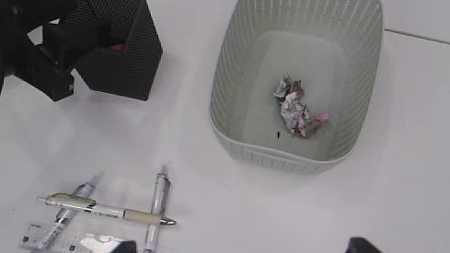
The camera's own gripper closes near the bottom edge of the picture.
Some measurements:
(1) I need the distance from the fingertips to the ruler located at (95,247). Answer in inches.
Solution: 15.6
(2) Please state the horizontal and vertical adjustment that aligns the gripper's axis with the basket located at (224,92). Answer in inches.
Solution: 0.4 left; 2.5 down
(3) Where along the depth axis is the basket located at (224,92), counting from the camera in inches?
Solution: 19.2
